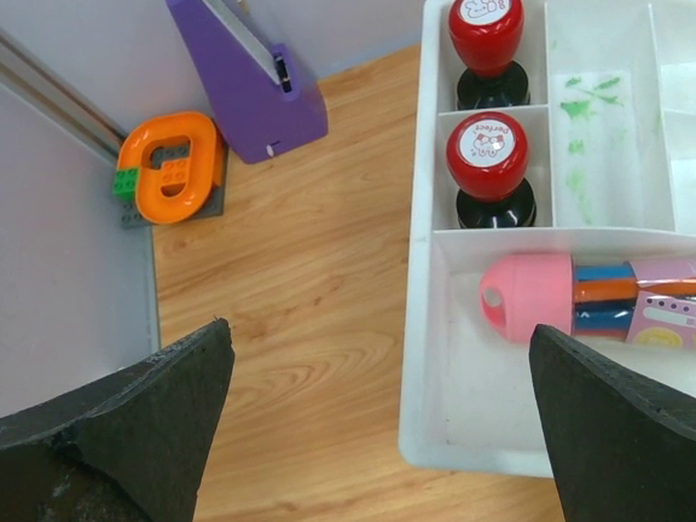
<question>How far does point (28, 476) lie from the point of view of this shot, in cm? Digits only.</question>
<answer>6.5</answer>
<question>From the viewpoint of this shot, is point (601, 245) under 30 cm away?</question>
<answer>yes</answer>
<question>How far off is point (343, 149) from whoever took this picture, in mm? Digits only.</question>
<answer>578</answer>
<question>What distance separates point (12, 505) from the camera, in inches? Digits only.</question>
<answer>2.5</answer>
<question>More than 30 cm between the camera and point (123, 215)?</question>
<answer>yes</answer>
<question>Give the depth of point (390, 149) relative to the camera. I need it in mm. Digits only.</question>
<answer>560</answer>
